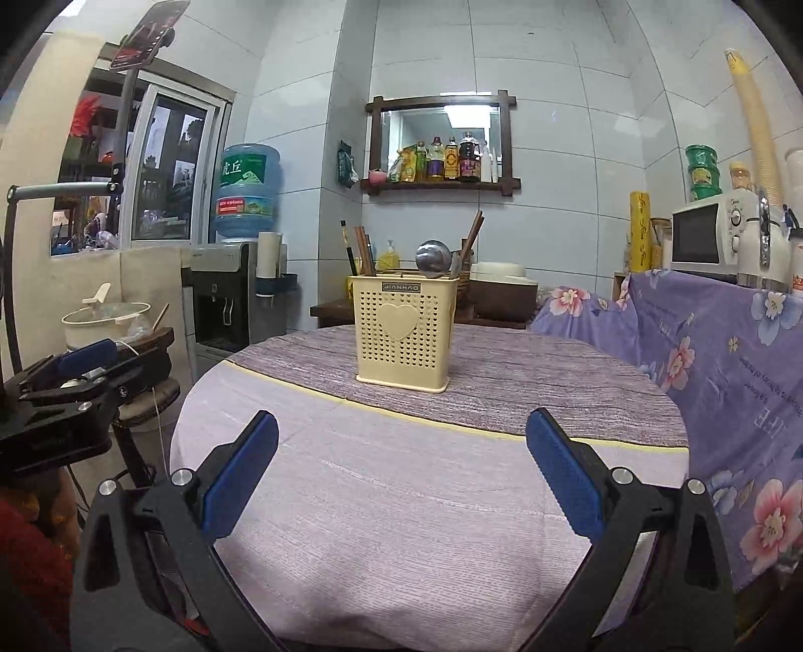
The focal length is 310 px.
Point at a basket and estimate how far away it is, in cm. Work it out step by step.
Location: (402, 313)
Endpoints: (355, 326), (450, 335)
Apparent size = sqrt((450 - 355)**2 + (335 - 326)**2) = 95 px
Real size ~ 13.1 cm
Depth = focal length * real size / apparent size = 310 * 13.1 / 95 = 42.7 cm
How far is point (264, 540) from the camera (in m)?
0.15
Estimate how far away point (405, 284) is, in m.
0.39
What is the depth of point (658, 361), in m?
0.70
